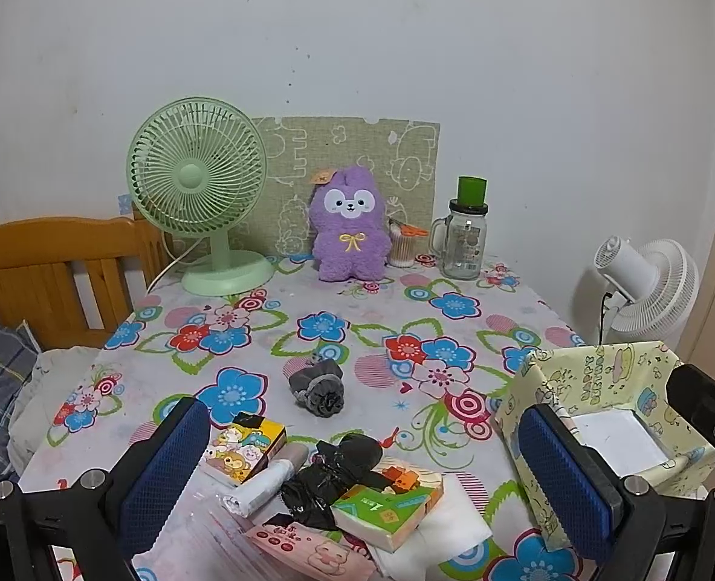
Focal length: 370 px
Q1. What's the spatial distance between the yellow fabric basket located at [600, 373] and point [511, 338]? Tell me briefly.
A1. My estimate is 19.2 cm.

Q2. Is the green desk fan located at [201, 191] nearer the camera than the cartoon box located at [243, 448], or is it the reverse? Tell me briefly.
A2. The cartoon box is closest.

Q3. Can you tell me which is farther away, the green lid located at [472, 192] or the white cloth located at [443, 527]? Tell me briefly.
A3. The green lid is the farther one.

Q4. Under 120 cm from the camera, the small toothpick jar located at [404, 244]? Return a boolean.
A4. True

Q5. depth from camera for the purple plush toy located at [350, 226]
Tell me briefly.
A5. Looks like 64.5 cm.

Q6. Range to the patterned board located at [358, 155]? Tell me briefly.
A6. The patterned board located at [358, 155] sits about 70.9 cm away.

